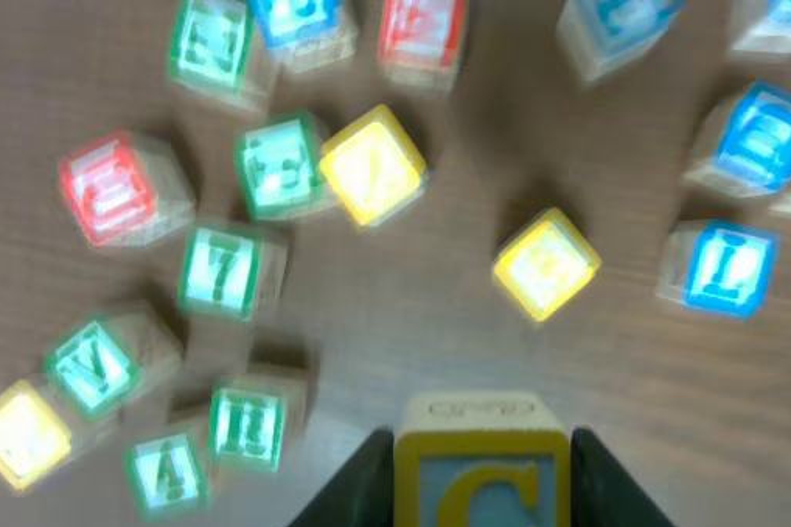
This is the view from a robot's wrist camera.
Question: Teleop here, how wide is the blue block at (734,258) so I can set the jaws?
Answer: 1.2in

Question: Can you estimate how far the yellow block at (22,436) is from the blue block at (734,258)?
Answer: 11.6in

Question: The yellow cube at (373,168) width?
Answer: 1.4in

